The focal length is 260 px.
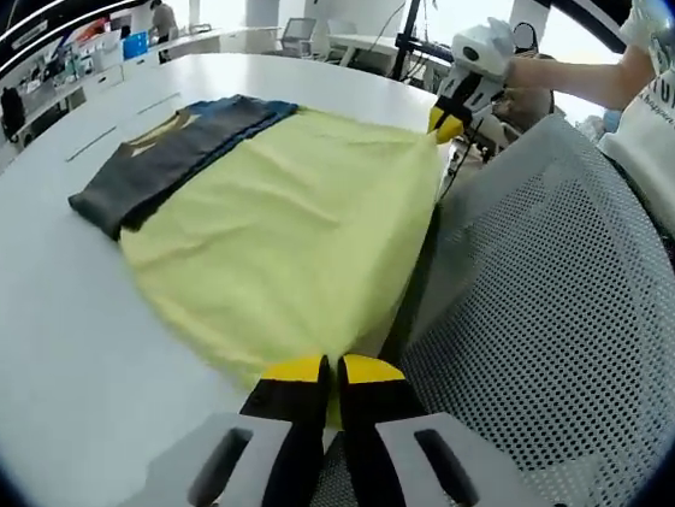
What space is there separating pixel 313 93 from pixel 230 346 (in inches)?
18.41

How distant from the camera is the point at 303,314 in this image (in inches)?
6.52

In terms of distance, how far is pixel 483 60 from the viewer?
0.205m

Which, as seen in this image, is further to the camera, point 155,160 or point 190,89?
point 190,89

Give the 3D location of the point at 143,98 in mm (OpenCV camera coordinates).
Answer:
(-476, -380, 402)

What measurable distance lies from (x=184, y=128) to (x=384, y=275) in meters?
0.353

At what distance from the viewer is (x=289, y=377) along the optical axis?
3.52 inches

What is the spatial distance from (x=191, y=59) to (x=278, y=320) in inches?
43.99

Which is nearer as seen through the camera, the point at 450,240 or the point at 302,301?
the point at 302,301

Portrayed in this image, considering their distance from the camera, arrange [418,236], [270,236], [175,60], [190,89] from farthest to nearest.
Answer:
[175,60] → [190,89] → [270,236] → [418,236]

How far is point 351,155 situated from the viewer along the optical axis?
293 millimetres

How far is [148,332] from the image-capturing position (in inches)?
5.41

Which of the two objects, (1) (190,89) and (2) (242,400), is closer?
(2) (242,400)

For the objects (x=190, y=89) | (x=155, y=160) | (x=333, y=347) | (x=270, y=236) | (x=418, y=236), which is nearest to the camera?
(x=333, y=347)

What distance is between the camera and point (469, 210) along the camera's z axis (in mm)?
215

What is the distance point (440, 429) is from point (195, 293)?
0.172 m

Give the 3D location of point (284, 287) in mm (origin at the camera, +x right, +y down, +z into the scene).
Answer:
(-37, 24, 178)

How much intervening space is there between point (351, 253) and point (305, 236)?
0.052 m

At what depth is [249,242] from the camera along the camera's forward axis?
197 mm

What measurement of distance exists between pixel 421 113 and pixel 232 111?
358 millimetres

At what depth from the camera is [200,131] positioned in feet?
0.947

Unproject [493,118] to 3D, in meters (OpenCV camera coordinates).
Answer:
(1.032, -0.867, 1.264)

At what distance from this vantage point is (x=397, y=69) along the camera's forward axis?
792 mm
